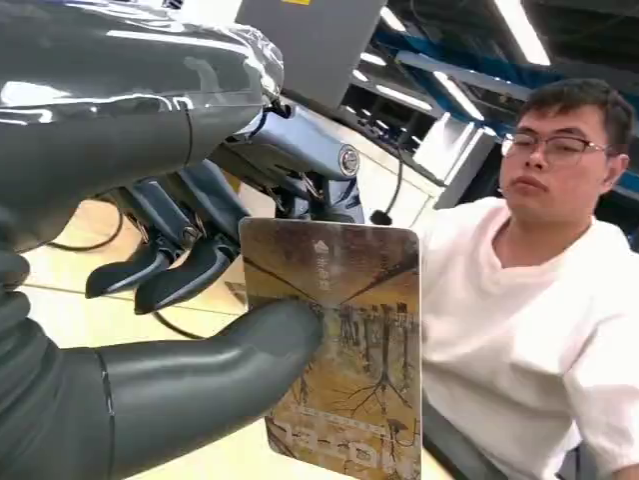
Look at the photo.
distance the white shirt located at (552, 330) to the surface at (566, 293) (mm):
53
range to the surface at (573, 325) (mm):
544
point-to-point distance the surface at (578, 250)–the surface at (558, 117) (mm):
183
3D dist the surface at (528, 308) to the surface at (556, 353) (mm):
69
spatial distance the surface at (573, 325) to the surface at (517, 271) (mm):
101
